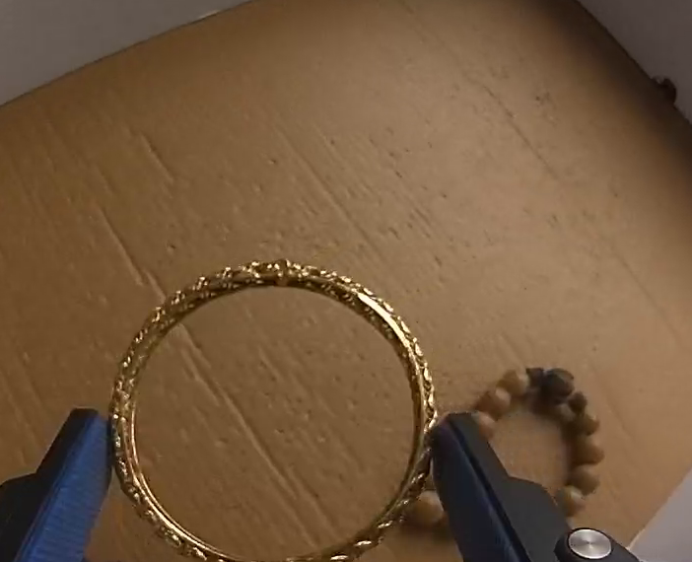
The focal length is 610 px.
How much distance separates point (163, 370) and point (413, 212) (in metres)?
0.11

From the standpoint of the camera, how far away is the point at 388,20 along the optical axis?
0.881 feet

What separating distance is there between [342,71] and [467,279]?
4.03 inches

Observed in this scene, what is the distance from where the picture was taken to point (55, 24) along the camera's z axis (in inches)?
7.43

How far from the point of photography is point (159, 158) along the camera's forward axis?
212mm

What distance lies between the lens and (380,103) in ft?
0.81

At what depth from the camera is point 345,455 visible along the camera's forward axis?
18.8cm

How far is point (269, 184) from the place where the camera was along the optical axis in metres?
0.22

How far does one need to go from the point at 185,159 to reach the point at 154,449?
0.343ft

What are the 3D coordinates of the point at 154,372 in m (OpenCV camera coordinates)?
(-0.060, 0.029, 0.183)

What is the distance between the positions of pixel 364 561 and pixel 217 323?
90 millimetres

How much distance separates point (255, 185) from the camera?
8.55 inches

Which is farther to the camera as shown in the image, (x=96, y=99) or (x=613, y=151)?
(x=613, y=151)

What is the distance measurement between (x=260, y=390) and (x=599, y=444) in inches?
4.95

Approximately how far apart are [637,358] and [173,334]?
18.1cm

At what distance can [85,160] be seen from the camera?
0.20 metres

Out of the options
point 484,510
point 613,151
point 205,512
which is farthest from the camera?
point 613,151

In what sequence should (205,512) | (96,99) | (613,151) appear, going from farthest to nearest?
1. (613,151)
2. (96,99)
3. (205,512)

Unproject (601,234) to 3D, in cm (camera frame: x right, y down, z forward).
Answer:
(11.2, -2.0, 24.9)

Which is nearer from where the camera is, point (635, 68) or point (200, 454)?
point (200, 454)

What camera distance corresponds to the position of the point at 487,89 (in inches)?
10.46

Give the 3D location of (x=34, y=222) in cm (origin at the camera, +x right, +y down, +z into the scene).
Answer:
(-10.8, -2.0, 19.1)
